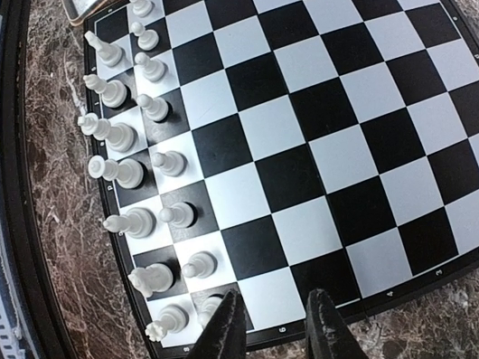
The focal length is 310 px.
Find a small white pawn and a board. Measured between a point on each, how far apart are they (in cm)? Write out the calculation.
Small white pawn: pixel (154, 108), depth: about 18.2 cm
Board: pixel (342, 124), depth: about 17.6 cm
Offset across the image: about 11.4 cm
Depth offset = 18.2 - 17.6 = 0.6 cm
Straight-line distance = sqrt(offset across the image^2 + depth offset^2) = sqrt(11.4^2 + 0.6^2) = 11.4 cm
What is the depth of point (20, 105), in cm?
23.4
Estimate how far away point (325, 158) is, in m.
0.173
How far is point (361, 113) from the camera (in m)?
0.175
